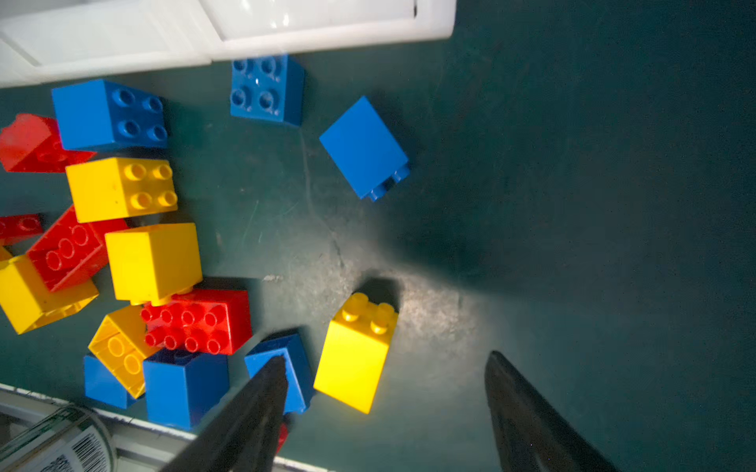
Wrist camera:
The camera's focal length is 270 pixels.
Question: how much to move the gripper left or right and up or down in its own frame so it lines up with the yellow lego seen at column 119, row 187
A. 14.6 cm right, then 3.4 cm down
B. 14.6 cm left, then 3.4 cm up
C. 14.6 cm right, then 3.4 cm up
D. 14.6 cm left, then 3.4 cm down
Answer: B.

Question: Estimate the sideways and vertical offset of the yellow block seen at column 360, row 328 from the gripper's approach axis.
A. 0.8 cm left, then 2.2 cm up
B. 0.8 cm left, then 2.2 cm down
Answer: B.

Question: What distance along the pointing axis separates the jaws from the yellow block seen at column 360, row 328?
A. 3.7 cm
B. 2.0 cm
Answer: A.

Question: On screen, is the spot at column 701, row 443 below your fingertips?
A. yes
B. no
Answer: A.

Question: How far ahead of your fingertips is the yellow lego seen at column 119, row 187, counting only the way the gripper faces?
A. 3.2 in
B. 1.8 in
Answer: A.

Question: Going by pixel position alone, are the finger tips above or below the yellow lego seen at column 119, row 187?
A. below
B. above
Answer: A.

